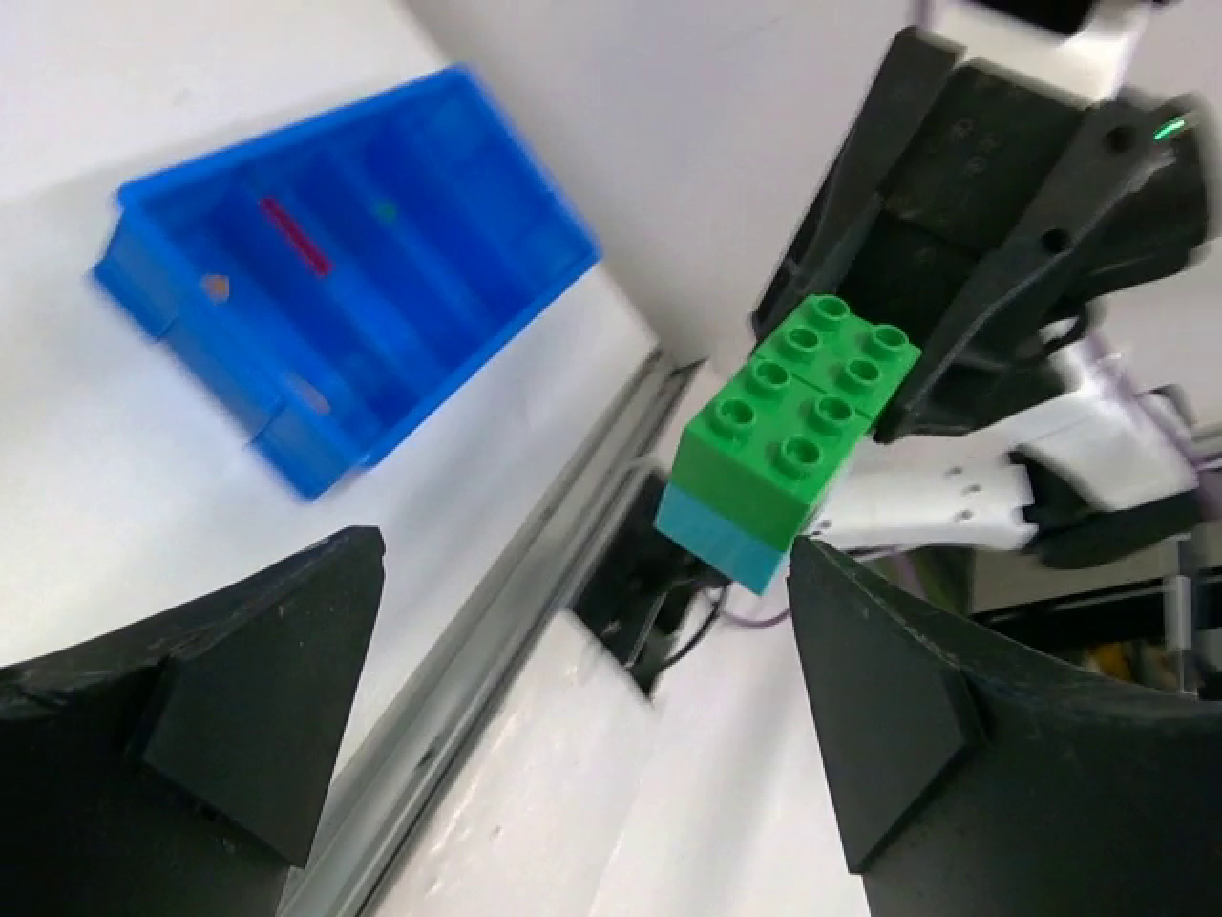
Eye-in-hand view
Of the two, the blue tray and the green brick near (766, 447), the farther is the blue tray.
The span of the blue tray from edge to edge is 19.6 centimeters.
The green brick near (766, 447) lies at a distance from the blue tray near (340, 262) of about 49.9 centimeters.
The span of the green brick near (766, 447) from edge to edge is 2.8 centimeters.
